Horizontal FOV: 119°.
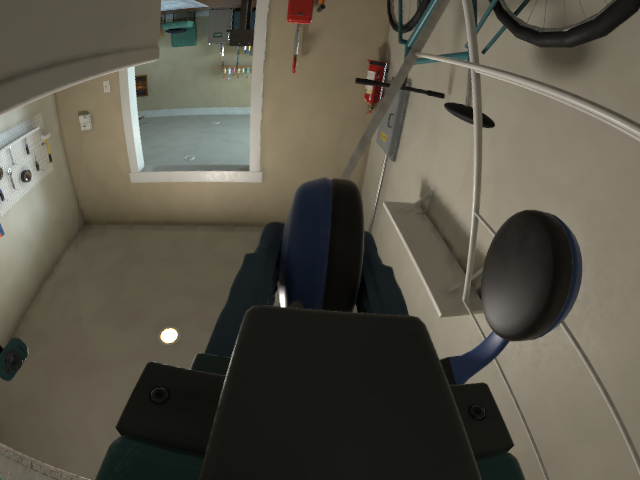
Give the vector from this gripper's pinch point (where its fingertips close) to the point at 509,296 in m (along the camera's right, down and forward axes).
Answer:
(0.111, 0.033, -0.014)

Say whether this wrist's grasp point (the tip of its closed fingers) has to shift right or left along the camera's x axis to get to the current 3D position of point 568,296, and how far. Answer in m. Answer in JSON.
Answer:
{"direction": "right", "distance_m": 0.129}

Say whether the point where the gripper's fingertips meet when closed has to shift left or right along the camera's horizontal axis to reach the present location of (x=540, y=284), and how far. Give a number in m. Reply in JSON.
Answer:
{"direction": "right", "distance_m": 0.114}

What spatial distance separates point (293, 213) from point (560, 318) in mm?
149

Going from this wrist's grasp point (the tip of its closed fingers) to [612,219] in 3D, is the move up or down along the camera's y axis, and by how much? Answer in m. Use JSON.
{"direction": "up", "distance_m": 0.057}

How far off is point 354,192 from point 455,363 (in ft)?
0.592

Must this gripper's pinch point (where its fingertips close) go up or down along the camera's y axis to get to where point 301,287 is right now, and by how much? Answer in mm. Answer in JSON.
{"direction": "down", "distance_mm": 18}

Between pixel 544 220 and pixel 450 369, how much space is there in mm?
144

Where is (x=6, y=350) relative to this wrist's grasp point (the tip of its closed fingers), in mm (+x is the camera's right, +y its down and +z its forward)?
(-581, 205, 163)

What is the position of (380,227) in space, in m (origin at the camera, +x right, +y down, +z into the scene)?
(0.519, -0.107, 2.610)

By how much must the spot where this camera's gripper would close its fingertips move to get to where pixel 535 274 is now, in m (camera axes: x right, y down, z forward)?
(0.114, 0.018, -0.035)

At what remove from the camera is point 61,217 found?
8.258 ft

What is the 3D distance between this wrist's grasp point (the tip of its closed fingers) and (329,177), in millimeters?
2971

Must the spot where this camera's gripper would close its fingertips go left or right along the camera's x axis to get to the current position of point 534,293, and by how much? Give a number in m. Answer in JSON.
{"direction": "right", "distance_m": 0.113}

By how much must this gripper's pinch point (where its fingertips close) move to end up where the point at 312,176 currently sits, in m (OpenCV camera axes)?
(-0.074, -0.635, 2.876)

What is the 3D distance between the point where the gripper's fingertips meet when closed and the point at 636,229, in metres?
0.898

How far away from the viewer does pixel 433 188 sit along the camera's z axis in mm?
1685

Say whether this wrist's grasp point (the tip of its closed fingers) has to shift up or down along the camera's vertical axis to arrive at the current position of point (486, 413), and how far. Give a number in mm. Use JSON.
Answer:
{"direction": "down", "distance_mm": 38}

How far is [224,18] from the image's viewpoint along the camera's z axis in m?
5.375

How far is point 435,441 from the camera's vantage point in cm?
2.9
